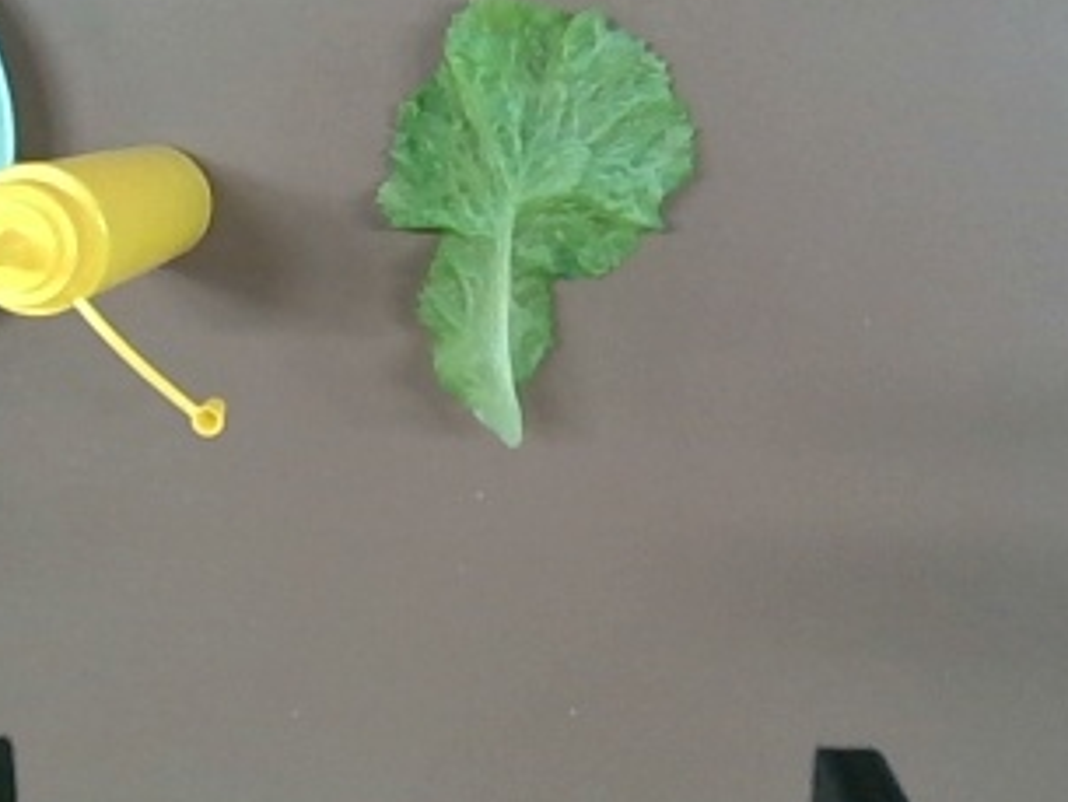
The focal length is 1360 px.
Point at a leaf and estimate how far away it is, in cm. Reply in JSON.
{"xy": [544, 148], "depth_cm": 52.7}
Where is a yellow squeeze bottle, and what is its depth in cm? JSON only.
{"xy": [54, 236], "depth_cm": 40.3}
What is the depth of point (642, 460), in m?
0.566
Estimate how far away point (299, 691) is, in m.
0.587
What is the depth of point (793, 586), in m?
0.573
